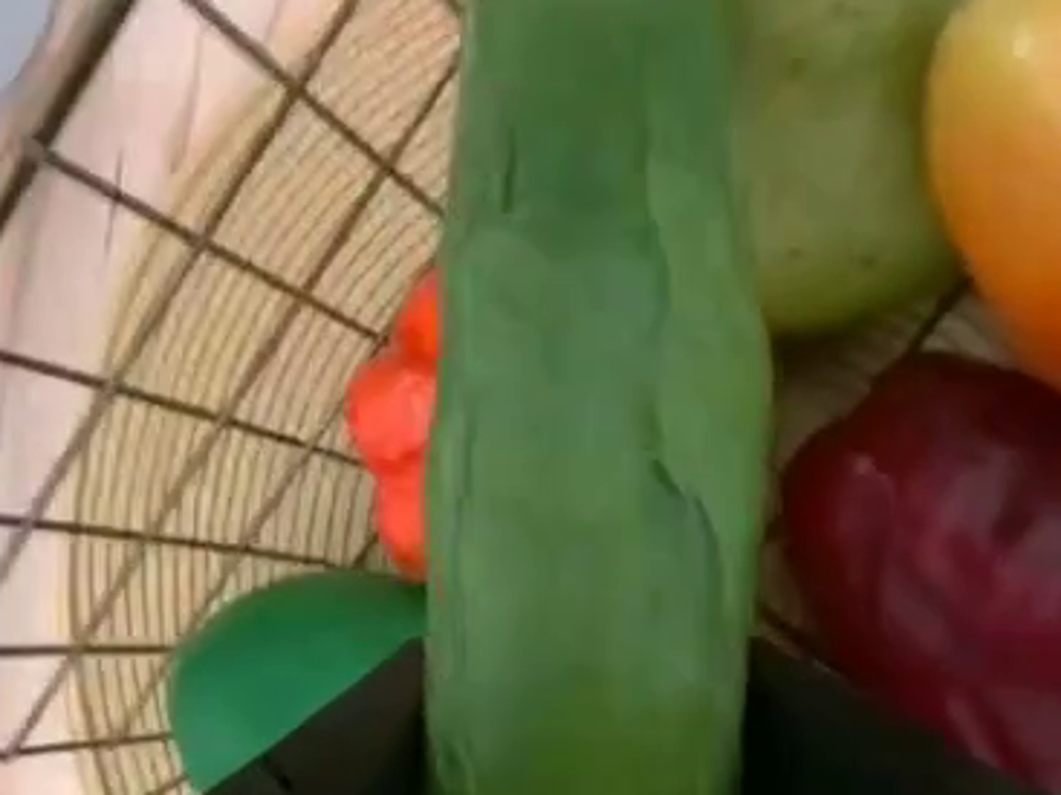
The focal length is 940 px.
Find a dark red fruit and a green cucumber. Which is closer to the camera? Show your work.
Dark red fruit: at (1033, 570), depth ≈ 14.0 cm
Green cucumber: at (599, 481), depth ≈ 7.6 cm
Comparison: 7.6 < 14.0
Closer to the camera: green cucumber
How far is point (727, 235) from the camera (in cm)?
8.0
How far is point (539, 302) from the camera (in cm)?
7.7
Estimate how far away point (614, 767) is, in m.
0.077
